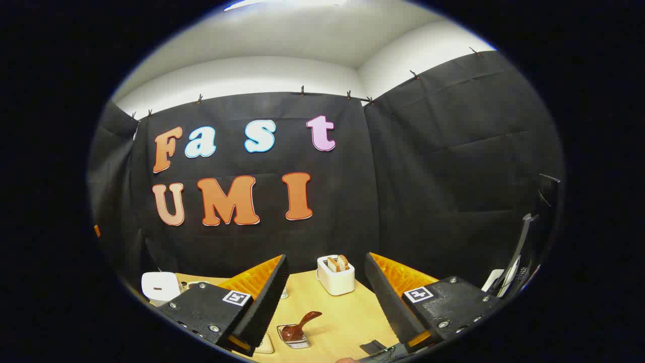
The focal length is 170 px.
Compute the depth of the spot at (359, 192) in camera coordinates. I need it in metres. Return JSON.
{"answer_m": 1.062}

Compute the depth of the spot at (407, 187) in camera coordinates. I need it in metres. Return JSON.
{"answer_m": 0.853}

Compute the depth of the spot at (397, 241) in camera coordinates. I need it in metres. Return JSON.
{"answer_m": 0.880}

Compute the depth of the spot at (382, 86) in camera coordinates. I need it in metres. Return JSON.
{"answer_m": 1.400}

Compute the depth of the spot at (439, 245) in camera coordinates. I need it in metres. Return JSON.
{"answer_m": 0.626}

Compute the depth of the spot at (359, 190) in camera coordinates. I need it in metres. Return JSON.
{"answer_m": 1.063}

